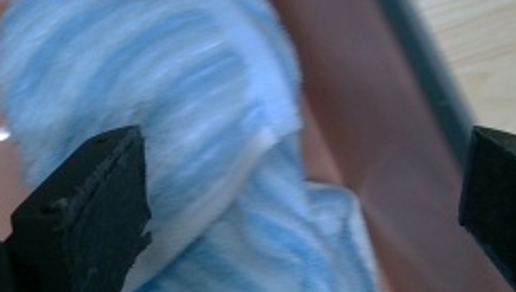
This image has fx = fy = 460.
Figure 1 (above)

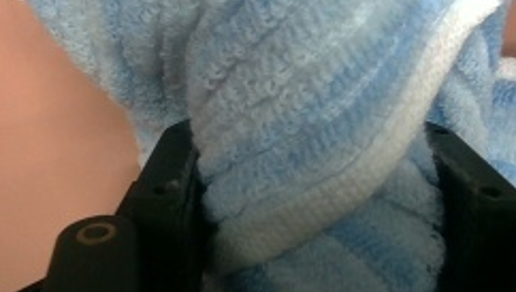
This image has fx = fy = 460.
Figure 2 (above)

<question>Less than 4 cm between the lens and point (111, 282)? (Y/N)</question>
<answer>N</answer>
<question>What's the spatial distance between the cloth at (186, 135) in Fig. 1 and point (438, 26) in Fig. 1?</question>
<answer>17.4 cm</answer>
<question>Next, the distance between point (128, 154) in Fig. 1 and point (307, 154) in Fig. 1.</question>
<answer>13.6 cm</answer>
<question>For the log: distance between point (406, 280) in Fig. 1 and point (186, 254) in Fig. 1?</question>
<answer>10.5 cm</answer>
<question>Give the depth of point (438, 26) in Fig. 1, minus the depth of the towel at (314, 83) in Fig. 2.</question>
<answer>17.8 cm</answer>
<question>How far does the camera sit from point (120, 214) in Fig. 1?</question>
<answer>8.6 cm</answer>
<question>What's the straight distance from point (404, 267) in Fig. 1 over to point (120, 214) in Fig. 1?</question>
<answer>14.5 cm</answer>
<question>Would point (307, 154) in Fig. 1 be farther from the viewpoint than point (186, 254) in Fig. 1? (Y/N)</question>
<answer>Y</answer>
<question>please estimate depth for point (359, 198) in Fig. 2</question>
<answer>7.5 cm</answer>
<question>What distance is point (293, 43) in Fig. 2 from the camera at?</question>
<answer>7.2 cm</answer>
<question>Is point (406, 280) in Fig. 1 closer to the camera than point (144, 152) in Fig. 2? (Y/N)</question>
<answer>N</answer>
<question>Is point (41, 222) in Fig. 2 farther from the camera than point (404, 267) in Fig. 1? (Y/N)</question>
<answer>N</answer>
